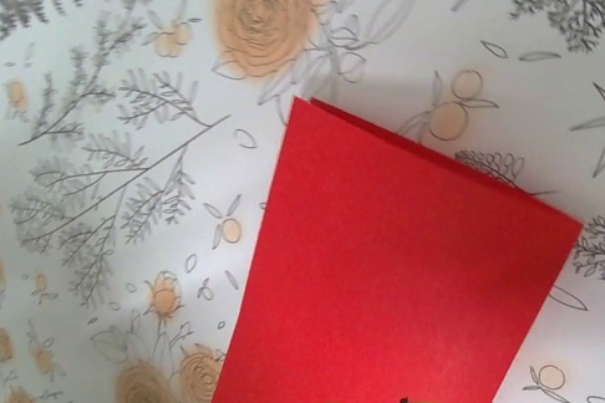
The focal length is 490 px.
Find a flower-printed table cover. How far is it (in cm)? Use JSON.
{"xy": [590, 72], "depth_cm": 12.0}
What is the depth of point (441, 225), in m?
0.138
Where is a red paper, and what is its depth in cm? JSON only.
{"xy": [405, 270], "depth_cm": 14.5}
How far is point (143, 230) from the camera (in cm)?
20.2
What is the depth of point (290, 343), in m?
0.170
